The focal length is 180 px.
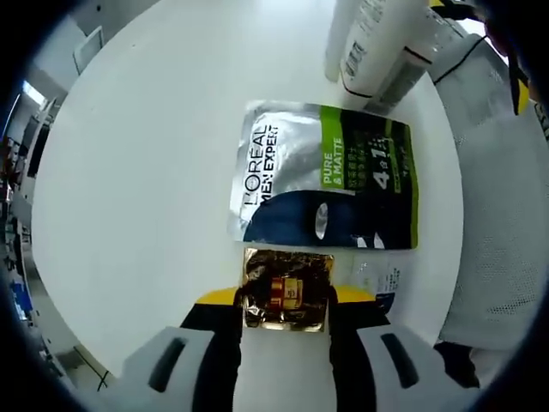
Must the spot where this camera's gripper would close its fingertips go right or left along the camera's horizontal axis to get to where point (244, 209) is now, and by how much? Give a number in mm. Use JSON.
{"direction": "left", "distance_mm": 22}

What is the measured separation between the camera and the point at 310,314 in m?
0.113

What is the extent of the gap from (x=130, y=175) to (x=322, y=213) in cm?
18.3

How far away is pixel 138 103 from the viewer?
14.9 centimetres

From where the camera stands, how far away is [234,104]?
142mm

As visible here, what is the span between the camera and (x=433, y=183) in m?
0.131

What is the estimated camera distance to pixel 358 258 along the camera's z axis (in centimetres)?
12.3

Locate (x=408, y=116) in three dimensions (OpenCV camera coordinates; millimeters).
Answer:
(141, -97, 141)

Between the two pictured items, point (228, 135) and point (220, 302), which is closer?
point (220, 302)

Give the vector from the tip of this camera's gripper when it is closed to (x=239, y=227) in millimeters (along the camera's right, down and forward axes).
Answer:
(-25, -35, 1)

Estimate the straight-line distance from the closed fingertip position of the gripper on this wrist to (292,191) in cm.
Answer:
6.2

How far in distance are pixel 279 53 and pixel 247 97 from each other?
8.1 cm

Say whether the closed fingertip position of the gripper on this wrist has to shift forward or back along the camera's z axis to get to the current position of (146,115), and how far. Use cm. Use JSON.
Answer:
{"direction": "forward", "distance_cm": 2.0}

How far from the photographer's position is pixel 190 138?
0.451 ft

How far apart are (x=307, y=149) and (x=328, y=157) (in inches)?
0.65

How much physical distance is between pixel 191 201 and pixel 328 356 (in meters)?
0.173

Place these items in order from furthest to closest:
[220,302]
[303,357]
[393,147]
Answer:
[393,147] → [303,357] → [220,302]

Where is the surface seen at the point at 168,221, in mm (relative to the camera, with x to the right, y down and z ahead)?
(-90, 12, 128)

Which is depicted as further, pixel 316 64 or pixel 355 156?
pixel 316 64

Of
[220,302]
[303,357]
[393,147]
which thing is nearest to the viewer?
[220,302]

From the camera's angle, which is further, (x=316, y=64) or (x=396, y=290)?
(x=316, y=64)

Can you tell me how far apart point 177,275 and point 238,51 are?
24.5 cm

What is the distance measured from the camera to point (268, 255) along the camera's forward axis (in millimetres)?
122

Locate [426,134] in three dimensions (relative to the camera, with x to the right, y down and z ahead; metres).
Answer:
(0.163, -0.079, 0.139)

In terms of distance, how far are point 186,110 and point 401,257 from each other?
237 mm

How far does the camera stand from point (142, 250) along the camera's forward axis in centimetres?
12.5

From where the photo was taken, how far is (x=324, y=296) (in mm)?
116
